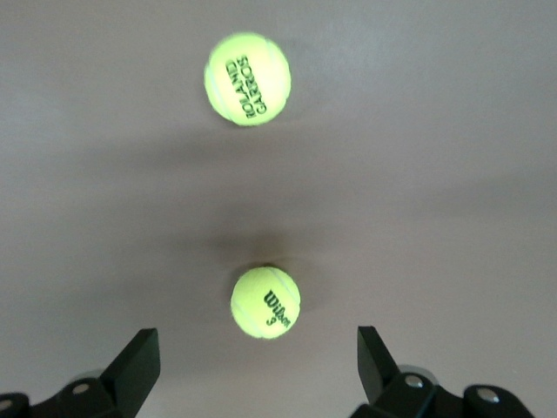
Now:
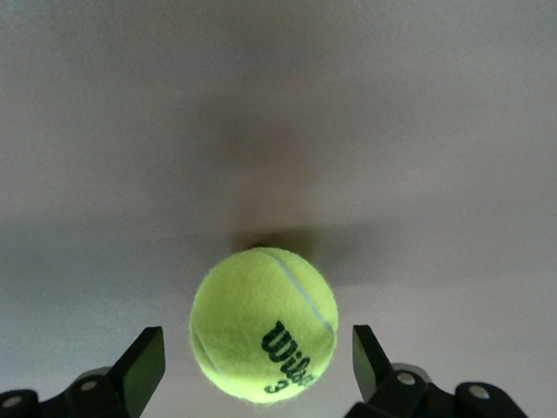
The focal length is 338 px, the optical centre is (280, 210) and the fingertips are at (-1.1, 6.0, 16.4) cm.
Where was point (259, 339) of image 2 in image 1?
[262, 296]
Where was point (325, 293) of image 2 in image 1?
[292, 285]
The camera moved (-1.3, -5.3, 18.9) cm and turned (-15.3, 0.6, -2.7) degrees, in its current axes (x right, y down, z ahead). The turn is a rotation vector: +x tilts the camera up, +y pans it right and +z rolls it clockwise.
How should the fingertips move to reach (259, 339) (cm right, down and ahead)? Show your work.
Match in image 1: (262, 296)
Lens distortion: small
With the camera's turn undone = (262, 296) rotated by (15.3, -0.6, 2.7) degrees = (257, 203)
Shift in y = 203 - 339 = -136 px
Pixels from centre = 203 - 210 = -7 px
Depth = (focal length × move down - pixels from centre × move ahead) / shift = (338 × (-5.3) - (-7) × 18.9) / (-136) = (-1791.4 - (-132.3)) / (-136) = -1659.1 / (-136) = 12.2 cm
Right of the camera = (x - centre x) × depth / focal length = (259 - 280) × 12.2 / 338 = -0.8 cm
Down from the camera = (y - centre y) × depth / focal length = (339 - 210) × 12.2 / 338 = 4.7 cm
From the fingertips = (right, down, depth) - fingertips = (-0.8, 4.7, 12.2) - (-1.1, 6.0, 16.4) = (0.3, -1.3, -4.2) cm
Between the fingers? maybe
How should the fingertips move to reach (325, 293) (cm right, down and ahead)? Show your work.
Match in image 1: (292, 285)
Lens distortion: small
With the camera's turn undone = (292, 285) rotated by (15.3, -0.6, 2.7) degrees = (287, 194)
Shift in y = 194 - 293 = -99 px
Pixels from centre = 194 - 210 = -16 px
Depth = (focal length × move down - pixels from centre × move ahead) / shift = (338 × (-5.3) - (-16) × 18.9) / (-99) = (-1791.4 - (-302.4)) / (-99) = -1489 / (-99) = 15.0 cm
Right of the camera = (x - centre x) × depth / focal length = (325 - 280) × 15.0 / 338 = 2.0 cm
Down from the camera = (y - centre y) × depth / focal length = (293 - 210) × 15.0 / 338 = 3.7 cm
From the fingertips = (right, down, depth) - fingertips = (2.0, 3.7, 15.0) - (-1.1, 6.0, 16.4) = (3.1, -2.3, -1.4) cm
Between the fingers? no
